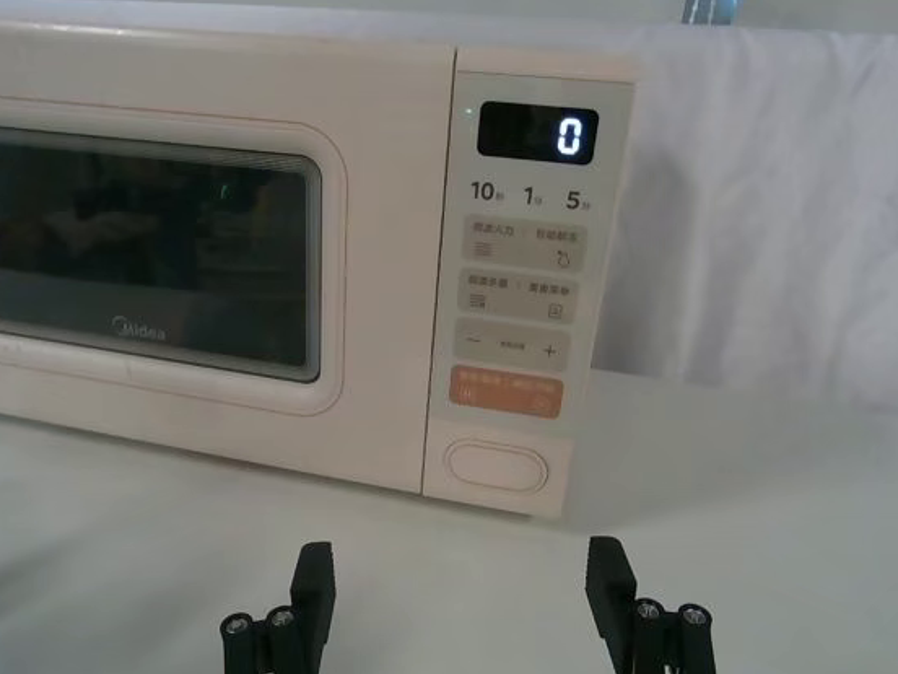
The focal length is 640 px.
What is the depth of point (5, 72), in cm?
32.5
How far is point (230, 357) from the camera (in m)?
0.372
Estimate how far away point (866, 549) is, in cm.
37.9
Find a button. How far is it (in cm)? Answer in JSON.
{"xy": [480, 463], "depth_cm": 35.4}
